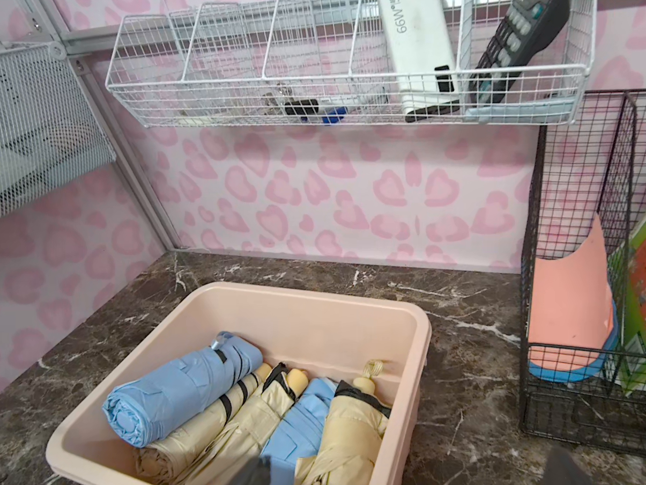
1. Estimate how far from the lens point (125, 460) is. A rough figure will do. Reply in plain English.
The distance between the lens and point (125, 460) is 15 inches.
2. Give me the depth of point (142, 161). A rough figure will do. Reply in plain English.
The distance from the camera to point (142, 161) is 33 inches.
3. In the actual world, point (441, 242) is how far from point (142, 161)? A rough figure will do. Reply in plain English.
Taking depth into account, point (441, 242) and point (142, 161) are 25 inches apart.
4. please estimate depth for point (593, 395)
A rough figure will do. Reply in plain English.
Relative to the camera, point (593, 395) sits at a depth of 14 inches.
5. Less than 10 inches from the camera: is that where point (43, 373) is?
Nope.
